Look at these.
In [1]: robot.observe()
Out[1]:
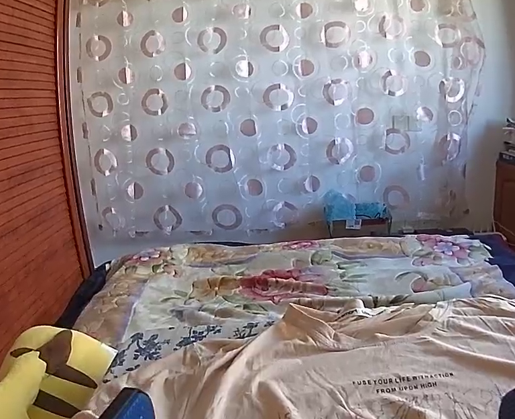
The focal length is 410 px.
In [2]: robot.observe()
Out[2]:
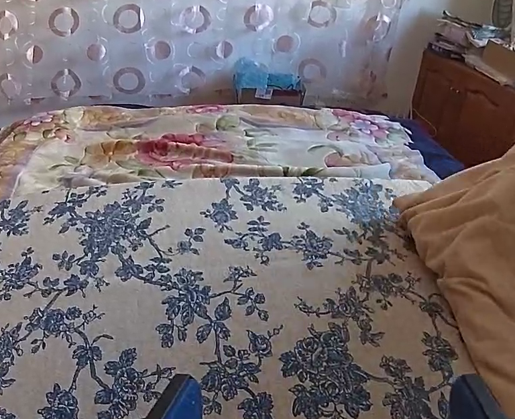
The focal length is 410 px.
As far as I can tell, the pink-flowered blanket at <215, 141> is 1.2 m from the camera.
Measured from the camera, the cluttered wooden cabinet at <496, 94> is 1.6 m away.
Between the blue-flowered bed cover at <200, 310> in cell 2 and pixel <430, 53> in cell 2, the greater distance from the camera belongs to pixel <430, 53> in cell 2.
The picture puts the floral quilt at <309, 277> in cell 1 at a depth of 1.3 m.
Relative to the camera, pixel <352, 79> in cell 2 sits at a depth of 2.1 m.
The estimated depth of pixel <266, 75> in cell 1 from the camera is 2.1 m.
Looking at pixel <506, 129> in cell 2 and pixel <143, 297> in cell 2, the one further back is pixel <506, 129> in cell 2.
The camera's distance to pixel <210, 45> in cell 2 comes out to 1.9 m.
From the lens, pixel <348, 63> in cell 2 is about 2.1 m away.
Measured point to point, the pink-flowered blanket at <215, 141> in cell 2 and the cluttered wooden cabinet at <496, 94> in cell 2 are 1.3 m apart.
